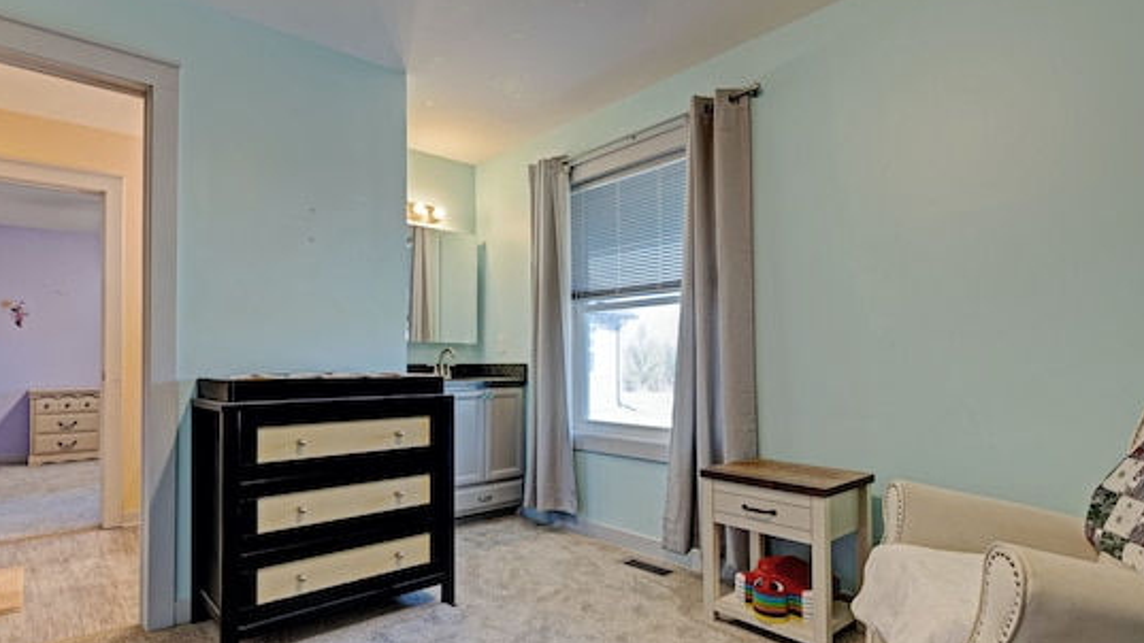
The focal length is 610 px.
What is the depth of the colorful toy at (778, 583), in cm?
232.8
